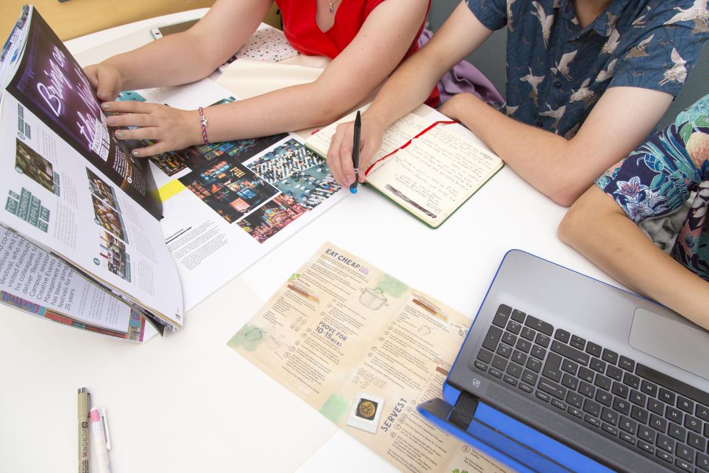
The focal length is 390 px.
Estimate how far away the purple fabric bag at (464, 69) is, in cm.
109.6
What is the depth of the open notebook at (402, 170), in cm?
72.2
